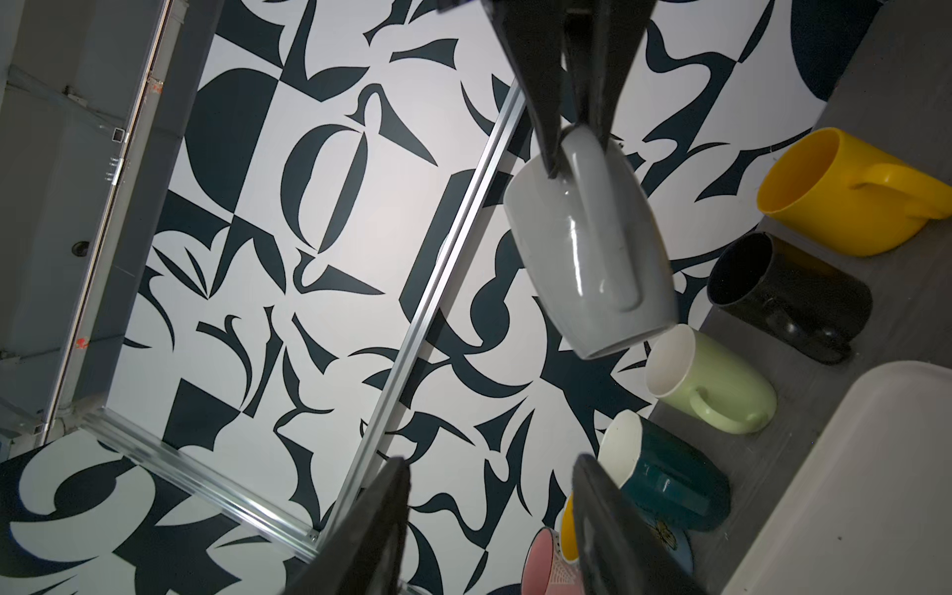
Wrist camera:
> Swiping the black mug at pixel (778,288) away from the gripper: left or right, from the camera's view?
Right.
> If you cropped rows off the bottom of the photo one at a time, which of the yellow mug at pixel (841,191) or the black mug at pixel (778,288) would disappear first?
The black mug.
